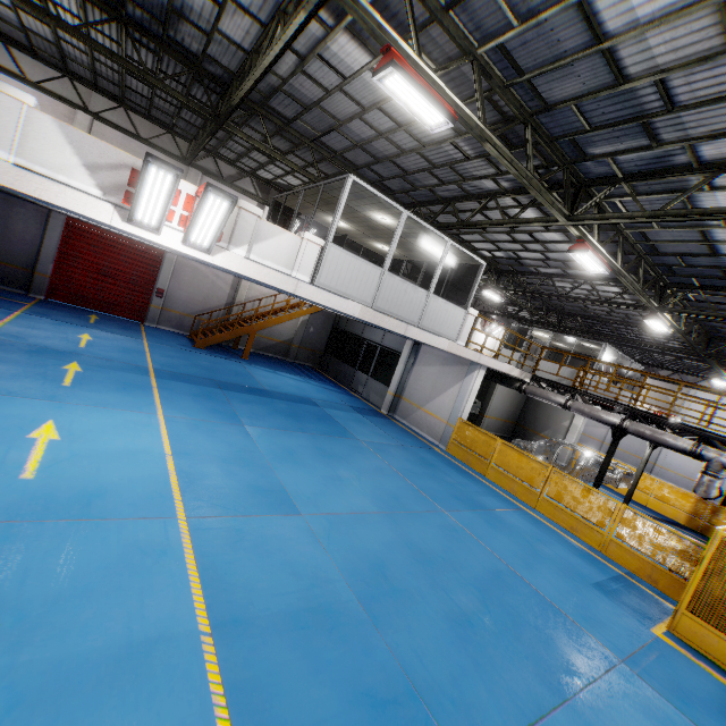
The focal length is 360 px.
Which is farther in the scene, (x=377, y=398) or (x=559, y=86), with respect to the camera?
(x=377, y=398)

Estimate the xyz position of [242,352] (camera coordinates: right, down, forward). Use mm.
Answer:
(-6750, -602, 20281)

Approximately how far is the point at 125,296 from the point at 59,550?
54.5 ft

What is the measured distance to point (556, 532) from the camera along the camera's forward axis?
10.3 metres

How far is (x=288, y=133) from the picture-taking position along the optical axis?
12.6 meters

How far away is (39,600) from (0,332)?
10.2 meters

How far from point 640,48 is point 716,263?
8.95 metres

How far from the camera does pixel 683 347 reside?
22.8 m

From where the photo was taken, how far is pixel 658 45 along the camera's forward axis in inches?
220

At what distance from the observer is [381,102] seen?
9.24 m

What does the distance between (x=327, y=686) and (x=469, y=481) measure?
9.13 m

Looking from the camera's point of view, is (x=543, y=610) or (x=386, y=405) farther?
(x=386, y=405)

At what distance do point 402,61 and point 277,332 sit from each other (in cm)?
1753

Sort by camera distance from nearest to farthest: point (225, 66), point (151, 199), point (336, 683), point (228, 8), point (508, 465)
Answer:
point (336, 683), point (151, 199), point (228, 8), point (225, 66), point (508, 465)

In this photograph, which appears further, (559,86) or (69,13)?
(69,13)

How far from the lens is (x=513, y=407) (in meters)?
23.5

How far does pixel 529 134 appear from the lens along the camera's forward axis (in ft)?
26.4

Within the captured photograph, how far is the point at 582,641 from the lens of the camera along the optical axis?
593 centimetres

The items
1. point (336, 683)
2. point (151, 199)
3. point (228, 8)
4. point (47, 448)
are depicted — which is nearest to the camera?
point (336, 683)

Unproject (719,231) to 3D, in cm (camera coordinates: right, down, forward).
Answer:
(951, -349, 968)

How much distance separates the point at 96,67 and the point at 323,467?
16513mm

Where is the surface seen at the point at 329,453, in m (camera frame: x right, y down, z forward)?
(-0.93, 2.51, 10.09)

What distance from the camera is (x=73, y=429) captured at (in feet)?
22.1
